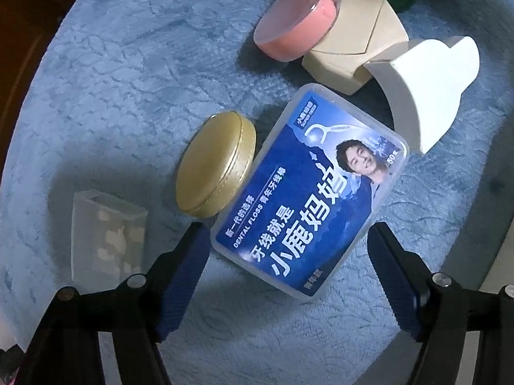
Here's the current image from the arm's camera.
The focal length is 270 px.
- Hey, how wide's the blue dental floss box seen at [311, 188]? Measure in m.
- around 0.056 m
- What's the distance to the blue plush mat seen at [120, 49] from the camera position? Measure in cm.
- around 13.9 cm
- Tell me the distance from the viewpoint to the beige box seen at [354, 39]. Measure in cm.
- around 11.7 cm
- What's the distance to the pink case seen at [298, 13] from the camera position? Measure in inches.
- around 4.2 in
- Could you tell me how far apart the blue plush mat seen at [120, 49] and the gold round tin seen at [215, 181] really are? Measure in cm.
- around 11.9 cm
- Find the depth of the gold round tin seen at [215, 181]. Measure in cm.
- around 10.3 cm
